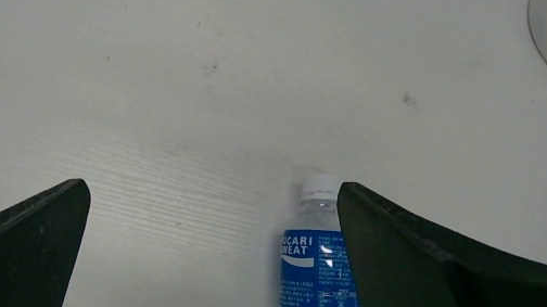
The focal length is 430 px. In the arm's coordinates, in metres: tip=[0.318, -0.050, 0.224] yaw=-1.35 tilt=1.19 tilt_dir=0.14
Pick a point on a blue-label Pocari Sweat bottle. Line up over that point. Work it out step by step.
Blue-label Pocari Sweat bottle: pixel (320, 292)
Spot straight below the gripper: (176, 235)
Error right in the picture ≈ 0.097 m
Error up in the picture ≈ -0.042 m
Picture right, in the arm's axes = (cos(yaw), sin(yaw)) = (cos(-1.35), sin(-1.35)) = (0.219, -0.976)
Picture up, in the arm's axes = (-sin(yaw), cos(yaw)) = (0.976, 0.219)
Move = error right × picture right + error up × picture up = 0.097 × (0.219, -0.976) + (-0.042) × (0.976, 0.219) = (-0.020, -0.104) m
Target = tip + move = (0.318, -0.050) + (-0.020, -0.104) = (0.298, -0.154) m
Length of the move = √((-0.020)² + (-0.104)²) = 0.106 m
Already lined up (within 0.02 m)? 0.106 ≥ 0.02, so no
